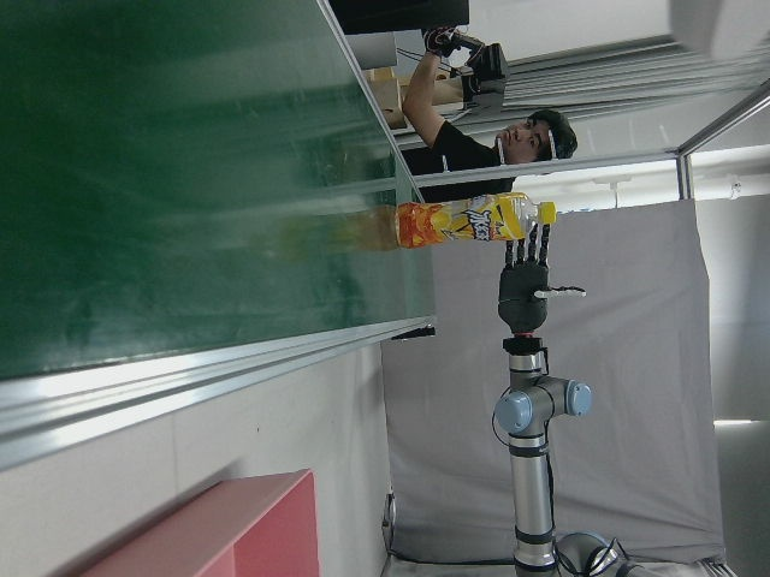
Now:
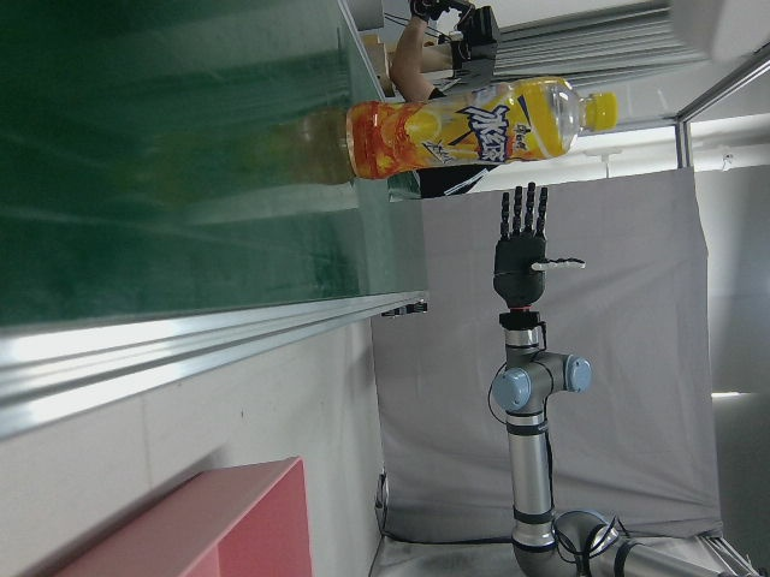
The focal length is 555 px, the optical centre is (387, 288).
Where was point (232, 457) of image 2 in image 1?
[249, 468]
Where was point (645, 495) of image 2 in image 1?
[648, 520]
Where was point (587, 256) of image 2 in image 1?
[590, 284]
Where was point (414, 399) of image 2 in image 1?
[421, 420]
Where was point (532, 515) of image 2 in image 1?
[533, 535]
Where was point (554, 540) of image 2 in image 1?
[554, 560]
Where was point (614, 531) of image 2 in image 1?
[613, 553]
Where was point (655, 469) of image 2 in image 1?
[657, 494]
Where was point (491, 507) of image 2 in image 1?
[496, 529]
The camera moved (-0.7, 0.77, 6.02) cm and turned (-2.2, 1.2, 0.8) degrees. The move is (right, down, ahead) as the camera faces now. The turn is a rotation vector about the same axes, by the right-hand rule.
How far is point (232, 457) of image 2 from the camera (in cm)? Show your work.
Match in image 1: (249, 468)
Lens distortion: small
Without the rotation = (249, 468) rotated by (2.2, -1.2, -0.8) degrees = (241, 448)
Disparity in x = 241 - 232 = 9 px, too small to triangulate
Depth by eye ≈ 65.6 cm
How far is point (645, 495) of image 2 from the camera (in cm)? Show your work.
Match in image 1: (648, 520)
Lens distortion: small
Without the rotation = (648, 520) rotated by (2.2, -1.2, -0.8) degrees = (633, 490)
Disparity in x = 633 - 645 = -12 px
Pixels from centre = 633 - 387 = 246 px
Depth = (focal length * move right - pixels from centre * move ahead) / disparity = (555 * (-0.7) - 246 * 6.02) / (-12) = (-388.5 - 1480.92) / (-12) = -1869.42 / (-12) = 155.8 cm
